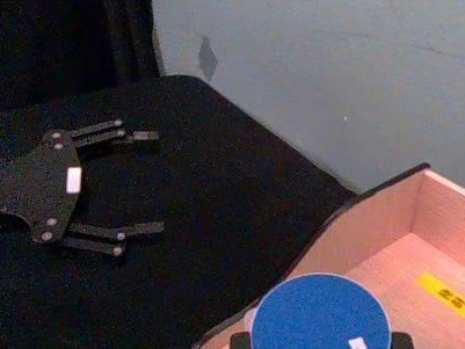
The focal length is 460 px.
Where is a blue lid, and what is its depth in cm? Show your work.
Position in the image: (317, 336)
Edge pixels: (251, 336), (391, 336)
Apparent span = 391 - 251 = 140 px
Real span ≈ 4.5 cm
Depth = focal length × real span / apparent span = 460 × 4.5 / 140 = 14.8 cm
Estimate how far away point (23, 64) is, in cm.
75.7
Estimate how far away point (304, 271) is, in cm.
27.2
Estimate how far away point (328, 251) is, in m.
0.277
